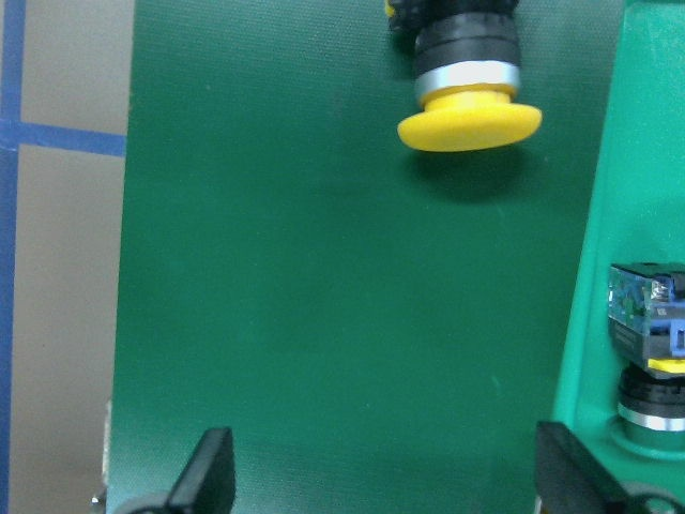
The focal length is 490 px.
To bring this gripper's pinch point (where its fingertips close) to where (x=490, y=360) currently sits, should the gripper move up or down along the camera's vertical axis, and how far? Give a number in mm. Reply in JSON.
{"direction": "up", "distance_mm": 25}

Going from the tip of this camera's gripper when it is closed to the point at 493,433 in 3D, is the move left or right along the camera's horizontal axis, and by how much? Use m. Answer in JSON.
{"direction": "right", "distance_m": 0.039}

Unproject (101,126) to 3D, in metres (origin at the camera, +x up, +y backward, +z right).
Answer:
(0.059, -0.231, -0.116)

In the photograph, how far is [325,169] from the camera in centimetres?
16.0

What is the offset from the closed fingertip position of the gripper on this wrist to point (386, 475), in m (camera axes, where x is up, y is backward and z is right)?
(-0.017, -0.013, 0.002)

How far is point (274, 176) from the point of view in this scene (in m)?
0.161

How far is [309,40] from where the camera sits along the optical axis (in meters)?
0.155

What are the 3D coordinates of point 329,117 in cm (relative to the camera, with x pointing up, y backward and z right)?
(4.4, -15.8, -0.6)

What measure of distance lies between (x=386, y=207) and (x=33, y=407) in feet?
0.708

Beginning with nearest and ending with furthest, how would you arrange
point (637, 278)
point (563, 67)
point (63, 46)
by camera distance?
point (563, 67) < point (637, 278) < point (63, 46)

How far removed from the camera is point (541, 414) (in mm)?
166

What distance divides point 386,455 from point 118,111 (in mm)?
191

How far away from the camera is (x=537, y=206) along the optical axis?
6.21 inches

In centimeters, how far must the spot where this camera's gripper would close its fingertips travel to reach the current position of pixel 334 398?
2.1

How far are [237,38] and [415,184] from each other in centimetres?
7.3

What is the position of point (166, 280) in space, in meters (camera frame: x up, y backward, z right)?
(-0.009, -0.166, -0.061)

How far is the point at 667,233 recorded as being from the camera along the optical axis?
0.740 ft

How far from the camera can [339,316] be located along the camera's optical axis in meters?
0.166

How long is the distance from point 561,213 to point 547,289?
0.025m

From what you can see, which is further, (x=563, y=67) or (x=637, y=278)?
(x=637, y=278)

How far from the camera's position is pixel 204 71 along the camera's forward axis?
0.158 meters

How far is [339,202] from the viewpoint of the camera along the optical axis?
16.1 centimetres

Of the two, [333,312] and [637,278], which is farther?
[637,278]

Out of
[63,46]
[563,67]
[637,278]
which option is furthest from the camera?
[63,46]

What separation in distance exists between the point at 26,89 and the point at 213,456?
20.3cm

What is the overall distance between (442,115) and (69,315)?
8.19 inches
